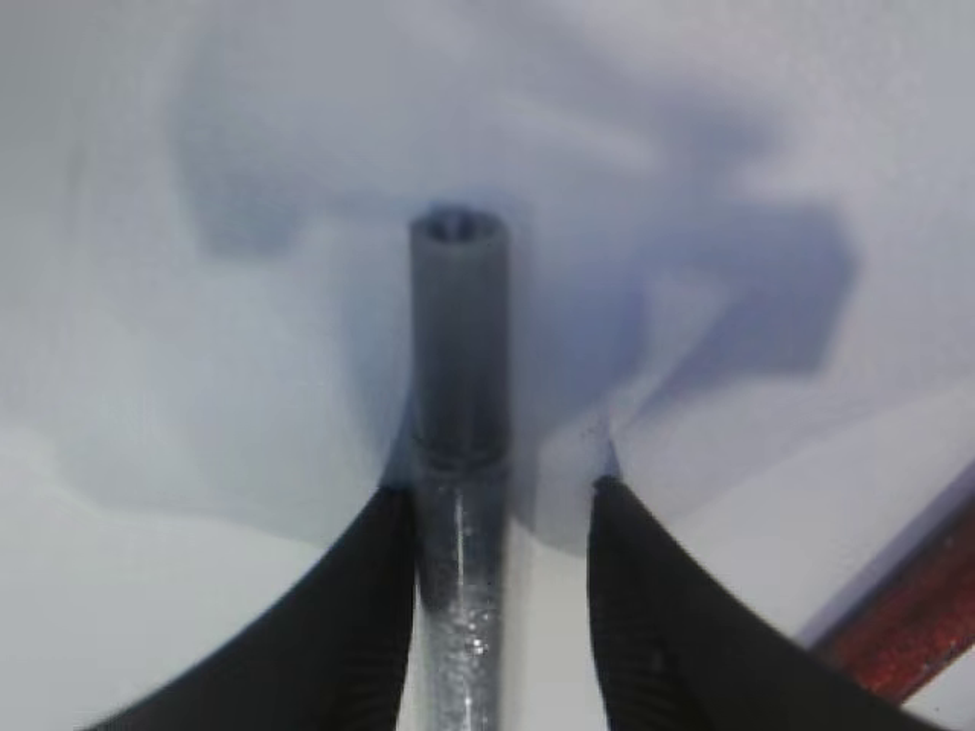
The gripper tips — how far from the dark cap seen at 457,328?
4.0 centimetres

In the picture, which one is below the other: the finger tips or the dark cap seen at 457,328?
the finger tips

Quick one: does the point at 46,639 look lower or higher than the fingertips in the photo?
lower

